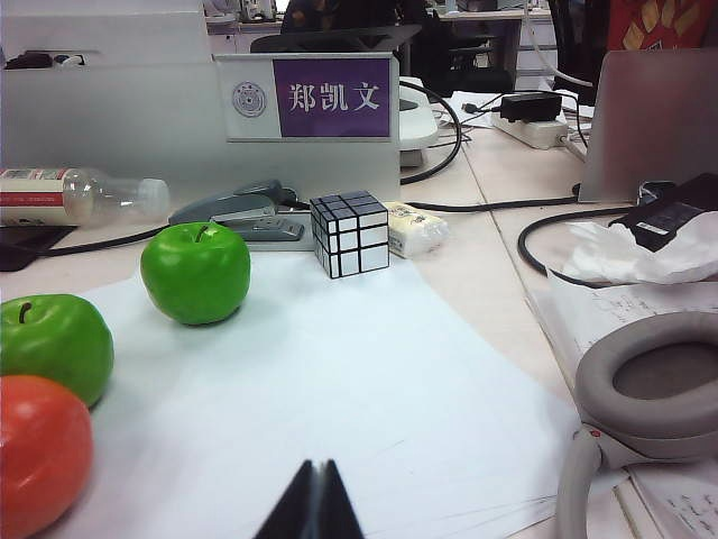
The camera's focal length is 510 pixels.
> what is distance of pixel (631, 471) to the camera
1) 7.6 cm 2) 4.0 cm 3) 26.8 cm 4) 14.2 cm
3) 26.8 cm
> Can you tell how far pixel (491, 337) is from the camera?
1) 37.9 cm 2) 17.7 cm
1) 37.9 cm
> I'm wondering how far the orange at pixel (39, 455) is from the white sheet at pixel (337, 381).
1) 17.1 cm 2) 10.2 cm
1) 17.1 cm
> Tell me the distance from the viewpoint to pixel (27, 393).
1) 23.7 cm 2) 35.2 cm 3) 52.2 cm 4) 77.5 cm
1) 23.7 cm
